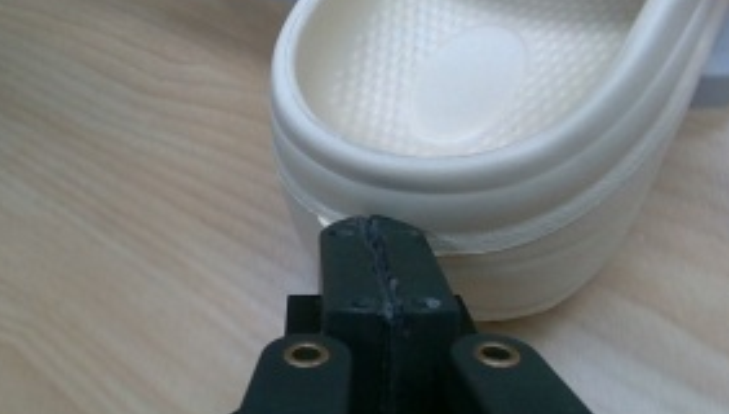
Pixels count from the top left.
camera range to point [422, 283] = 81 millimeters
sensor-to-wooden desk @ [9, 185] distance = 200 millimeters
larger camera distance point [365, 348] or point [678, 280] = point [678, 280]
